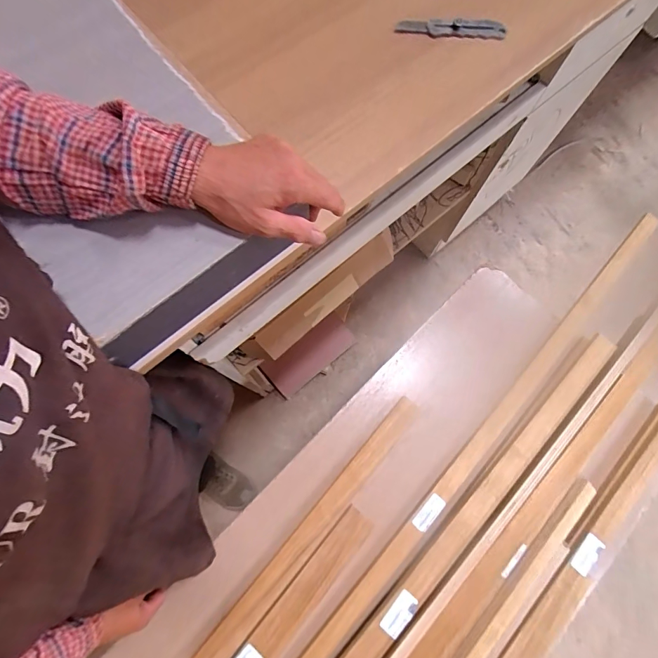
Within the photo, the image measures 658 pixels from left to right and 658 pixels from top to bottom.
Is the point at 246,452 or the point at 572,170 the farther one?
the point at 572,170

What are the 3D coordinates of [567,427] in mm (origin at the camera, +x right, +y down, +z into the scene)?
(393, 160, 617)

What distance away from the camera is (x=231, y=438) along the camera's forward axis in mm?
1207

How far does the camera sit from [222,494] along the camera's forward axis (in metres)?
1.094

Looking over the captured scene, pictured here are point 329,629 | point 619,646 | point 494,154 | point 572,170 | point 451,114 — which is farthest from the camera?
point 572,170

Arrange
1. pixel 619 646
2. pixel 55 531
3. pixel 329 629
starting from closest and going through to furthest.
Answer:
pixel 55 531
pixel 329 629
pixel 619 646

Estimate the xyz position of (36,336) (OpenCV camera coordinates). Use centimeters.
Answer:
(-17.8, 0.4, 25.4)

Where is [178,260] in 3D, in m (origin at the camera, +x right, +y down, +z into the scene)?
(-0.137, -0.063, 0.372)

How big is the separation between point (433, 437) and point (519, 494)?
0.156 metres

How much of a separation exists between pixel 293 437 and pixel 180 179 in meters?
0.983

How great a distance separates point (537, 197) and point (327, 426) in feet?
4.262

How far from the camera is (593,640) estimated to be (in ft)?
3.338

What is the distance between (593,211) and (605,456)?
43.87 inches

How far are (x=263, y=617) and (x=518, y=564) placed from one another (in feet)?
1.275

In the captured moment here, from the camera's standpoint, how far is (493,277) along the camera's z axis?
740mm

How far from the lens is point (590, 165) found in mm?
1391

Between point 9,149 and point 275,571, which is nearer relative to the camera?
point 9,149

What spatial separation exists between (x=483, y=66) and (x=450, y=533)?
27.44 inches

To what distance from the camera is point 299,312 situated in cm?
81.9

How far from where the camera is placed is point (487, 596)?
0.567 meters

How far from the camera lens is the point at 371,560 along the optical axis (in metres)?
0.607

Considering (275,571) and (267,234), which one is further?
(275,571)

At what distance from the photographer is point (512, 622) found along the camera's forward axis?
1.835 feet
